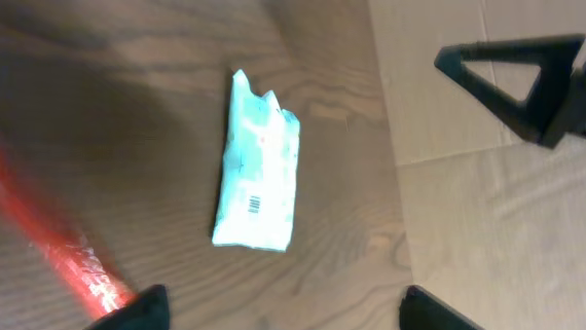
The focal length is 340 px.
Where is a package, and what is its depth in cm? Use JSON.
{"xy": [260, 158], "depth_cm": 26.4}
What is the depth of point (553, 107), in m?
0.186
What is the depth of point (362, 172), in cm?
47.9
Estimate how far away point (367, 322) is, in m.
0.428
